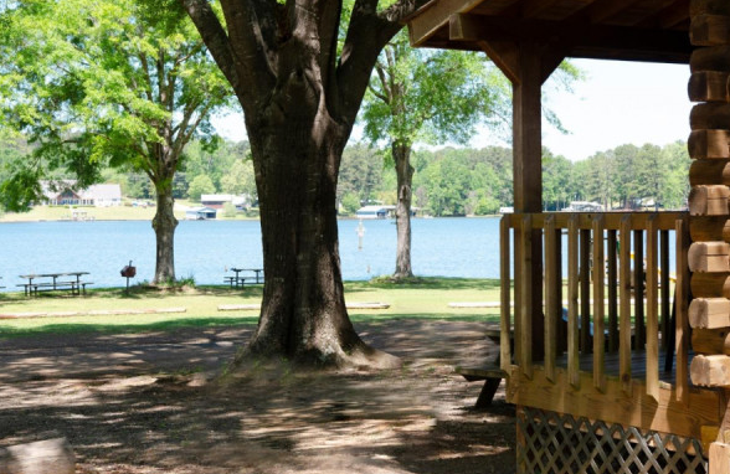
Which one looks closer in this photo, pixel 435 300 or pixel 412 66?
pixel 435 300

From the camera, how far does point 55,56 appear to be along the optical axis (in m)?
32.3

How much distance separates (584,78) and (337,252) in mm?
28278

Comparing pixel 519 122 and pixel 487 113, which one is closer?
pixel 519 122

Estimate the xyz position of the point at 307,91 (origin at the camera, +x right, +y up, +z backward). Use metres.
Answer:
(-0.84, 2.13, -15.13)

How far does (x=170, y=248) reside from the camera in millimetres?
35148

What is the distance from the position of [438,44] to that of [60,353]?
39.2ft

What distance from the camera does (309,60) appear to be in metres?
15.1

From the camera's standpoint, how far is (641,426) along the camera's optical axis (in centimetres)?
739

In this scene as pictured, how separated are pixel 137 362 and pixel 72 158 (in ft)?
64.7

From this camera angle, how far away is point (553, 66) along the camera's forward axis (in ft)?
29.5

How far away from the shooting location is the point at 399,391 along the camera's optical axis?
1394 cm

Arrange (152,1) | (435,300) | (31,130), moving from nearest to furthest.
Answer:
(152,1) → (435,300) → (31,130)

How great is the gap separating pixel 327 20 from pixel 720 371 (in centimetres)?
1025

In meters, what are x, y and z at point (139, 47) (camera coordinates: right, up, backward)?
(-7.12, 6.00, -33.00)

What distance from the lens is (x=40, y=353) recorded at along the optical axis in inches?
744

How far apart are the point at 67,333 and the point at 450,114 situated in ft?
61.3

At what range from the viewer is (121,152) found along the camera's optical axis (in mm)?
33688

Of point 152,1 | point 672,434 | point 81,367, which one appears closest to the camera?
point 672,434

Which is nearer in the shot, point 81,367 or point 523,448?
point 523,448

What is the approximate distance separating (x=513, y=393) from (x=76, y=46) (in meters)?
28.6

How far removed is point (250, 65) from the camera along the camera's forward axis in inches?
605

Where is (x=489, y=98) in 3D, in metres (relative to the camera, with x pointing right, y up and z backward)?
(4.62, 5.13, -38.02)
